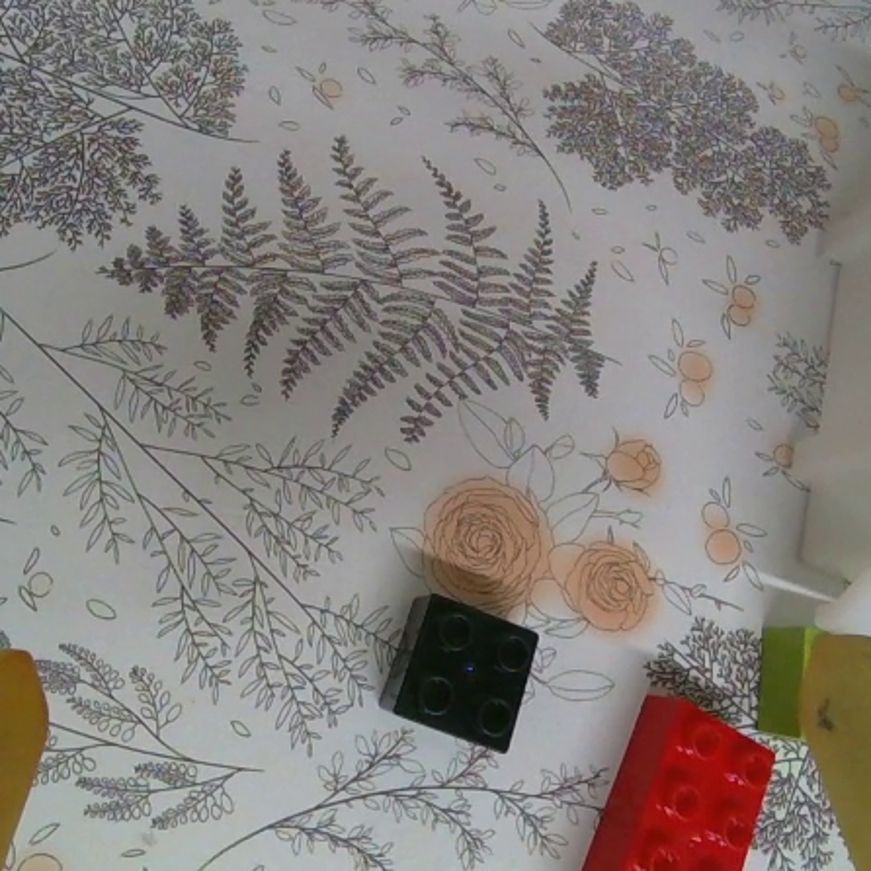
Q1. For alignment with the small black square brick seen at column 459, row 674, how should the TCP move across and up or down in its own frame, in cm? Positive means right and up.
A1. 1.1, -7.5

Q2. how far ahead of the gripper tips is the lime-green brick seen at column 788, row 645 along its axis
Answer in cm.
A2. 10.4

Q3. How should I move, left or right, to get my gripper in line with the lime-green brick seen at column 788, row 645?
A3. right

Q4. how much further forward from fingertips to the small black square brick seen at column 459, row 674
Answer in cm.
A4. 7.5

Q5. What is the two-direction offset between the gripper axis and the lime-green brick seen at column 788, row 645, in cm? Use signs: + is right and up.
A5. 11.2, -9.3

